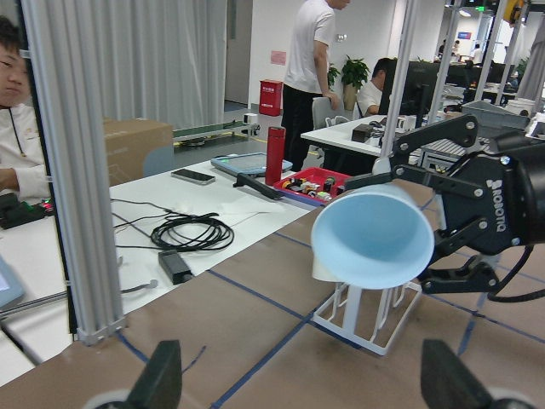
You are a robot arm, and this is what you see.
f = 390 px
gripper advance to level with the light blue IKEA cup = 16 centimetres
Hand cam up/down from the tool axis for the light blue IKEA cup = up
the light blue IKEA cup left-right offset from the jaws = right: 7 centimetres
